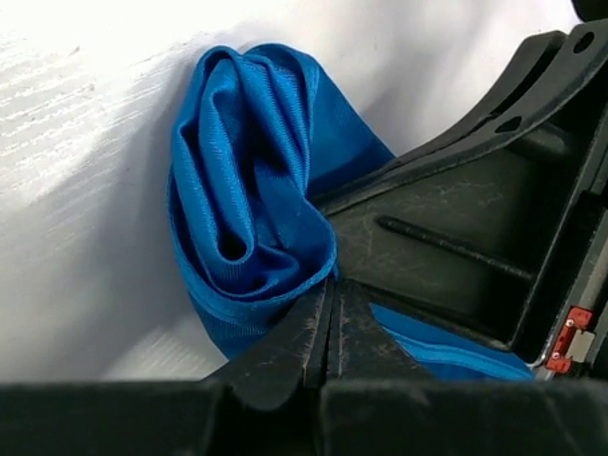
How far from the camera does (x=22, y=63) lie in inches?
4.78

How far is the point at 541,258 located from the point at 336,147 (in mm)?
73

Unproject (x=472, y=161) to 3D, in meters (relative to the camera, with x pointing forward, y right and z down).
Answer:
(0.151, 0.050, -0.020)

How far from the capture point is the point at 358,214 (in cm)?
15.1

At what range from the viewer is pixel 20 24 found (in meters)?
0.120

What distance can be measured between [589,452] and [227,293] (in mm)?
116

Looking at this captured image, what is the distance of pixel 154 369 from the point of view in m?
0.158

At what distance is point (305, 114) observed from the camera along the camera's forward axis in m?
0.154

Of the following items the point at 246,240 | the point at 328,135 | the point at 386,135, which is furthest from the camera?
the point at 386,135

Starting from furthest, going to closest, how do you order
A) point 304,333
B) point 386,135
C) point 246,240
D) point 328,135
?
point 386,135 > point 328,135 > point 246,240 > point 304,333

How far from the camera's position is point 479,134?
0.499ft

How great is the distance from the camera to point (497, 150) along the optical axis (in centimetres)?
15.1

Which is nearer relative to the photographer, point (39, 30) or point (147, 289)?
point (39, 30)

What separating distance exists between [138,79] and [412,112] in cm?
12.8

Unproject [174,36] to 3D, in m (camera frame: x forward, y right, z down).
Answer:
(0.146, -0.035, -0.052)

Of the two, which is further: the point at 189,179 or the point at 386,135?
the point at 386,135

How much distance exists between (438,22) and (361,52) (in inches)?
2.31

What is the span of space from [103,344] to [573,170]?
0.140 meters

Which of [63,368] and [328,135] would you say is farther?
[328,135]

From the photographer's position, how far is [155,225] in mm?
151

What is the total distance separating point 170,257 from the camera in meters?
0.156

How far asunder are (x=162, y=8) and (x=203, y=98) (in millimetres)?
26

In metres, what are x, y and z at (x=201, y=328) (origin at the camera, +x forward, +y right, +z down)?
(0.167, -0.032, 0.031)
